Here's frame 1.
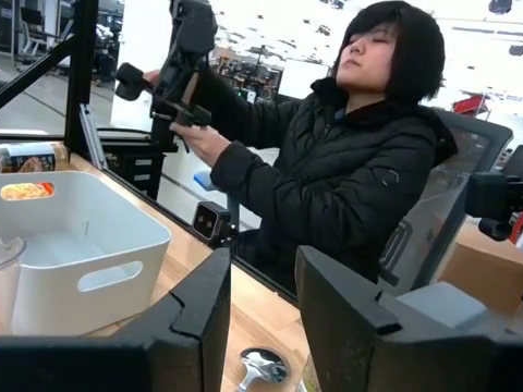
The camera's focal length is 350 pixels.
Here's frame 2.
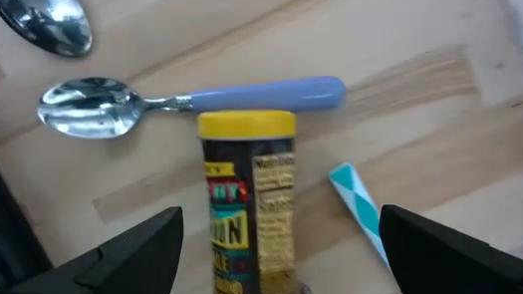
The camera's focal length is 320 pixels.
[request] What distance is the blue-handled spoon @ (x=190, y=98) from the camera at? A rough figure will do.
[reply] 19 centimetres
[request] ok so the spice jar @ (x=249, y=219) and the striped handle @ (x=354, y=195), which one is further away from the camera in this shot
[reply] the striped handle
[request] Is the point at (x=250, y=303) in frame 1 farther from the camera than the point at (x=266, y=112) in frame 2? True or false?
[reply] true
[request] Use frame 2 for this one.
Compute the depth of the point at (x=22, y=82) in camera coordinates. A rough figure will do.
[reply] 19 centimetres
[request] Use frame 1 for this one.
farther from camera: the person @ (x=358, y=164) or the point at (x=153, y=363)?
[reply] the person @ (x=358, y=164)
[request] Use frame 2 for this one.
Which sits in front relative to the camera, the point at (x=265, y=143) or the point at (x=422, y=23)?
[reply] the point at (x=265, y=143)
